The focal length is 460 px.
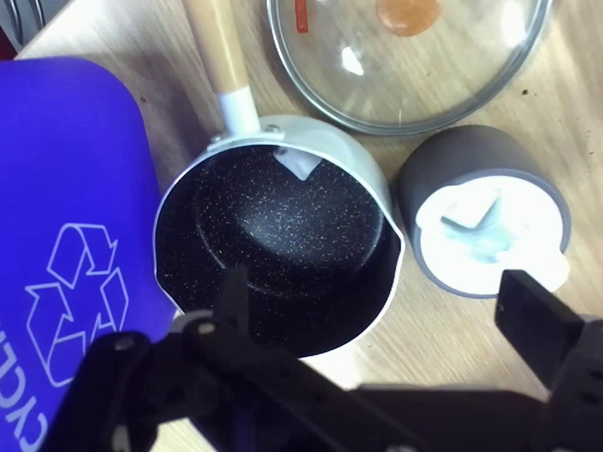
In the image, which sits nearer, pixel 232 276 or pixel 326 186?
pixel 232 276

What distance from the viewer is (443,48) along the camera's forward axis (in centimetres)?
31.1

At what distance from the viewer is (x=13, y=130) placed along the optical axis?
22.0 cm

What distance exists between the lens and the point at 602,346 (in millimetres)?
109

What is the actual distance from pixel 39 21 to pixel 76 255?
0.564 m

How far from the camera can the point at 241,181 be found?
368 millimetres

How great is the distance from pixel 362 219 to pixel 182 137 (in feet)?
0.513

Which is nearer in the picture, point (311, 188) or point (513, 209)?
point (513, 209)

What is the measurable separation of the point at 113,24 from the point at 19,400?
0.845ft

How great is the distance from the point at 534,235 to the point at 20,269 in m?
0.281

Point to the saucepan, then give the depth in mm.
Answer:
(296, 232), 381 mm

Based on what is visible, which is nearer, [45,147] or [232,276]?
[232,276]

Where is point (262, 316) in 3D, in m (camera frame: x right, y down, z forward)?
(-0.033, 0.075, 0.380)

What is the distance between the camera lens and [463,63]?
12.34 inches

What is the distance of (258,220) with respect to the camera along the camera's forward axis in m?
0.381

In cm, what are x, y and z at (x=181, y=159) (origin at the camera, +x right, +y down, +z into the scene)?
(-9.6, -5.3, 36.9)

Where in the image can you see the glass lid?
(405,65)

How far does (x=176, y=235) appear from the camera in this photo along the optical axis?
1.161ft

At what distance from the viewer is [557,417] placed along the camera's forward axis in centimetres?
7.9
